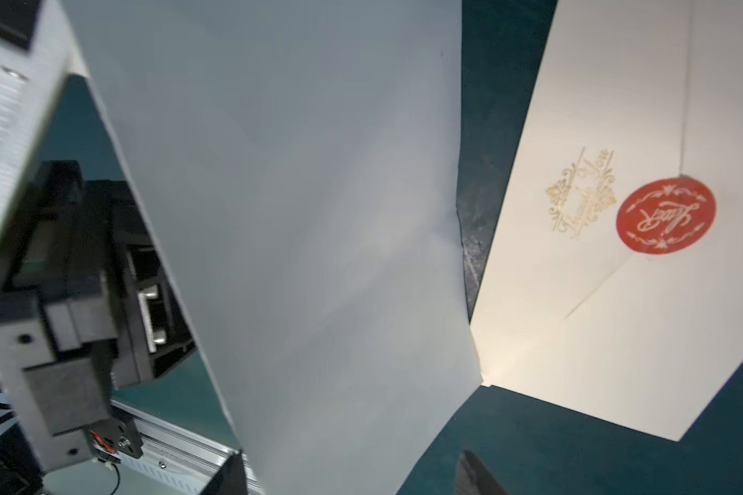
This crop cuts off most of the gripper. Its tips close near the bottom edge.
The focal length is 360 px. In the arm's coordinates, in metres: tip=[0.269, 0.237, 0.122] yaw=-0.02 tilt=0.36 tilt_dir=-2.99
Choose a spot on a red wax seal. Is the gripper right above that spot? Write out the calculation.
Red wax seal: at (666, 215)
Going straight down, the gripper lands at: (422, 267)
Gap right in the image: about 0.090 m
Gap up in the image: about 0.040 m
Image right, in the arm's axes = (cos(yaw), sin(yaw)) = (cos(-0.02), sin(-0.02)) = (1.000, -0.020)
Image up, in the arm's axes = (-sin(yaw), cos(yaw)) = (0.020, 1.000)
Move = gap right * image right + gap up * image up = 0.090 * (1.000, -0.020) + 0.040 * (0.020, 1.000) = (0.091, 0.038) m
Target = tip + move = (0.269, 0.237) + (0.091, 0.038) = (0.360, 0.275) m
Length of the move = sqrt(0.091^2 + 0.038^2) = 0.099 m
Lined up (within 0.02 m)? 0.099 >= 0.02, so no
